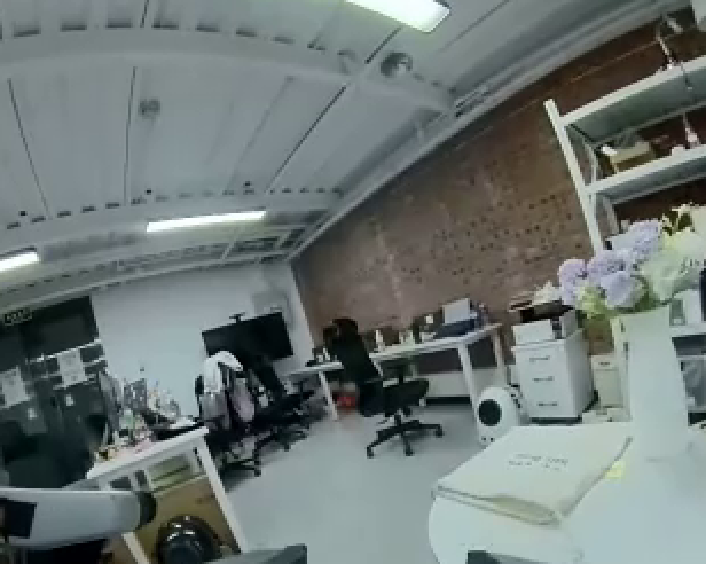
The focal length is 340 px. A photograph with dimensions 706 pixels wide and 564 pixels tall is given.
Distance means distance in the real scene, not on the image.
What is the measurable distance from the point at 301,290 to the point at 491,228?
3408 mm

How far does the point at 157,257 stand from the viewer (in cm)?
440.3

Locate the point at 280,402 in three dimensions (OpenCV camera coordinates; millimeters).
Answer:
(-894, 1410, 3971)

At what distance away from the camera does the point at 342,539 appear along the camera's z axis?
4.566 ft

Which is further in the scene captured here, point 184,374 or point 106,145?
point 184,374

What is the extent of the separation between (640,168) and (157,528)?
2930 millimetres

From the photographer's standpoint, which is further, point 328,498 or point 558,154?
point 558,154

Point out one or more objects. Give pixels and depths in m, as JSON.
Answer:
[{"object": "bag", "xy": [535, 473], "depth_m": 0.441}]

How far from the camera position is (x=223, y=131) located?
2.77 metres

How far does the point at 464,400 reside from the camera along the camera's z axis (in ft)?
10.79

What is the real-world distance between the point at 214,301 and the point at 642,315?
5260mm

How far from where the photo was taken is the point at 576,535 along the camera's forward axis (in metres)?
0.28

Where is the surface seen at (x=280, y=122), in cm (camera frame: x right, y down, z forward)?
(-58.9, -131.8, 289.3)

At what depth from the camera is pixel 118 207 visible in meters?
3.07

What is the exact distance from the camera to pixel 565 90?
2.24 meters

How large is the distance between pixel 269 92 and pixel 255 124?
0.38 m

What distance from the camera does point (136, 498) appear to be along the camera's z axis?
0.15 m

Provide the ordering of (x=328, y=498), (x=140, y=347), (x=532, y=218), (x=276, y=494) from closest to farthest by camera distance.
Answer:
(x=328, y=498) < (x=276, y=494) < (x=532, y=218) < (x=140, y=347)
